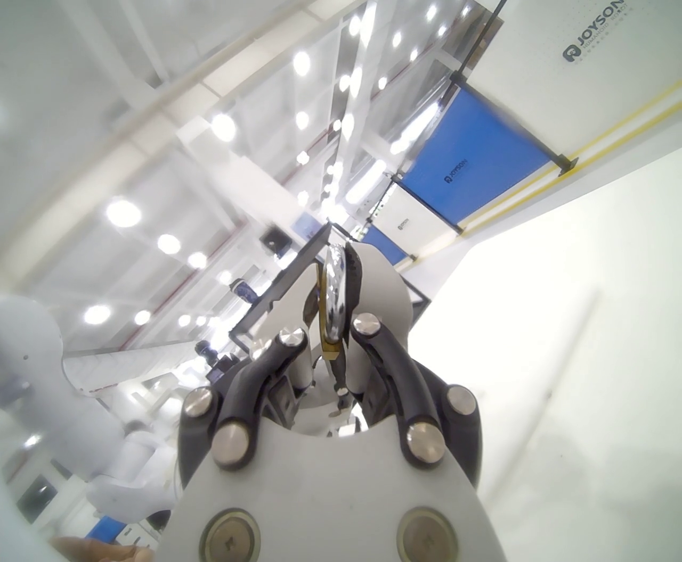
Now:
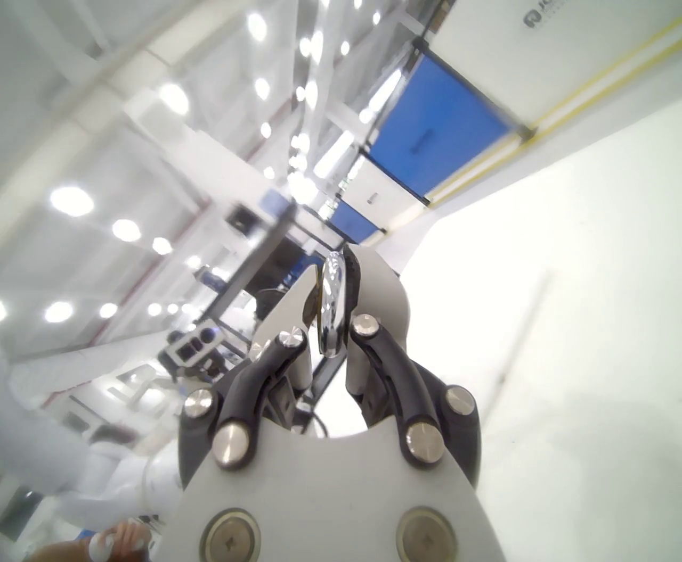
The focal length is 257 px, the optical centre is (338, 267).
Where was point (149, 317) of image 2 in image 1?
[178, 327]
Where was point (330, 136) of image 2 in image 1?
[363, 165]
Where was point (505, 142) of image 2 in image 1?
[544, 172]
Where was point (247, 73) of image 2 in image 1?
[290, 106]
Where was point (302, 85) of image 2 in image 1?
[340, 117]
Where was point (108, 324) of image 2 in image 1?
[140, 331]
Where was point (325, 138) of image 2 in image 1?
[358, 166]
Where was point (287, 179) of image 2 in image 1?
[320, 204]
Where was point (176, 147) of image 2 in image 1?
[220, 169]
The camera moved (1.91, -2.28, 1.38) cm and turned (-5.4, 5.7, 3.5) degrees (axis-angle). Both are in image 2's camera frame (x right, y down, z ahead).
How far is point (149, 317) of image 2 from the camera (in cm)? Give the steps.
In image 1: (178, 327)
Lens distortion: small
Corrected for the turn = (178, 327) rotated by (5.4, -5.7, -3.5) degrees = (147, 316)
Shift in x = 147 − 149 = -2 px, too small to triangulate
Estimated depth ≈ 578.8 cm
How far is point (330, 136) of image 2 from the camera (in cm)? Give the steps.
In image 1: (363, 165)
Lens distortion: small
Corrected for the turn = (363, 165) rotated by (5.4, -5.7, -3.5) degrees = (331, 136)
Shift in x = 331 − 330 = 1 px, too small to triangulate
Estimated depth ≈ 642.1 cm
